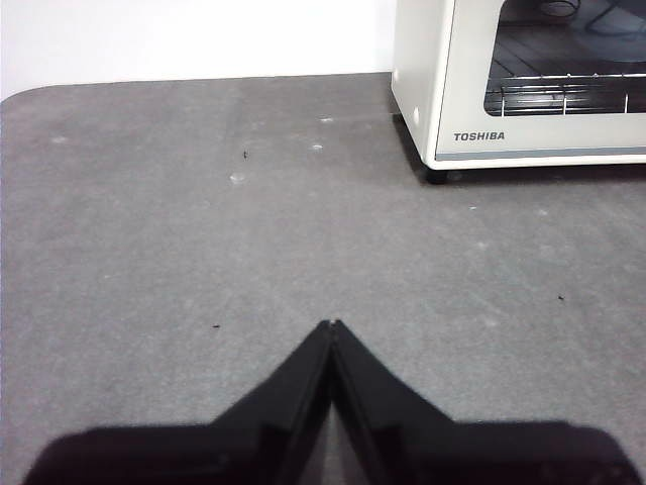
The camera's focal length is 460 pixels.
The lateral shift required before the jaws line up with the oven is 0.12 meters to the right.
For the fingertips to be even with the oven, the arm must advance 0.27 meters.
From the hand camera's perspective, the oven is offset from the gripper centerline by 0.05 meters up.
